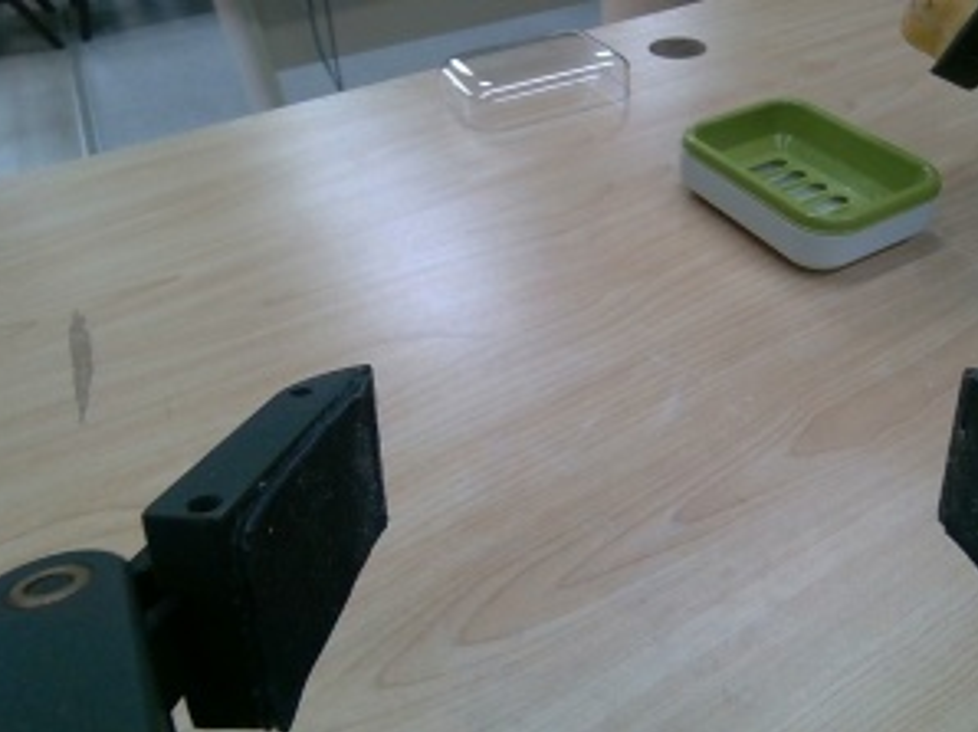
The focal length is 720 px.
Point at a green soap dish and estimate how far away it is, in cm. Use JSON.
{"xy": [818, 188], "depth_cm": 41.9}
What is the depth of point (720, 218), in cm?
41.5
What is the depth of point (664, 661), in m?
0.232
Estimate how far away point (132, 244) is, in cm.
42.7
